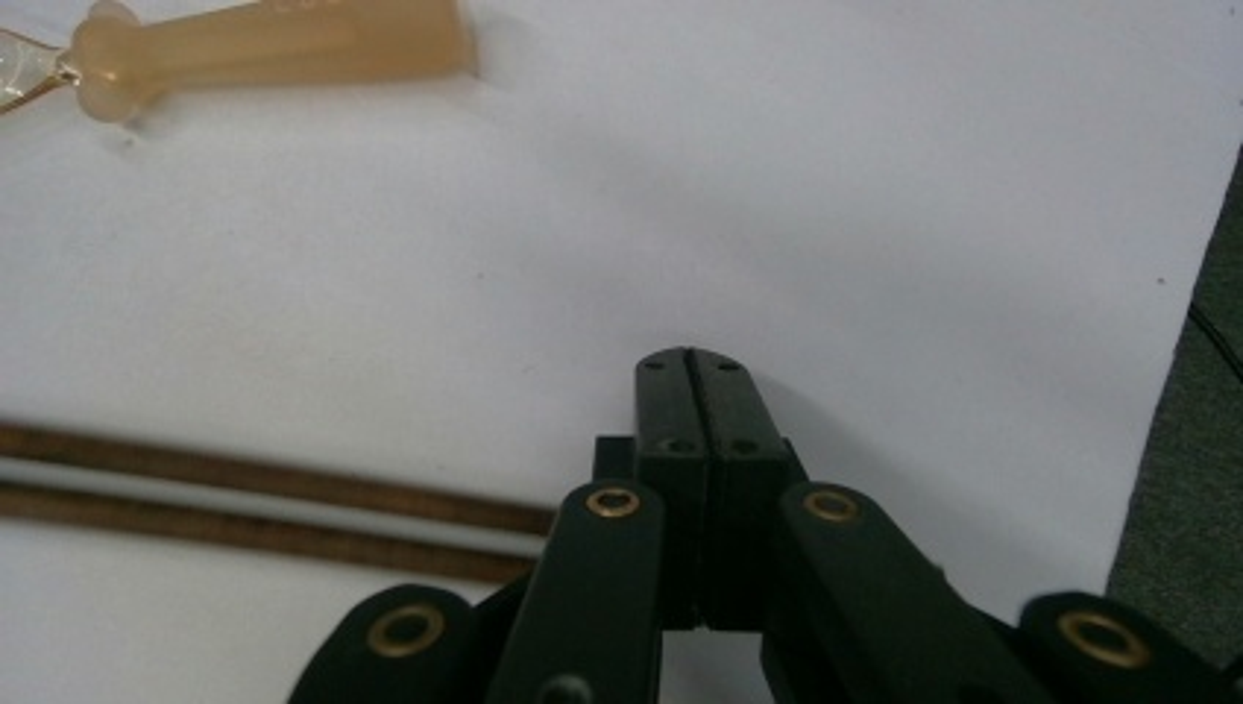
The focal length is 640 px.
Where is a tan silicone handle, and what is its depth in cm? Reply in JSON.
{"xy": [274, 39], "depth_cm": 12.4}
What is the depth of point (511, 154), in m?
0.134
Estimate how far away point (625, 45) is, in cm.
14.2
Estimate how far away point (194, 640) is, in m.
0.092
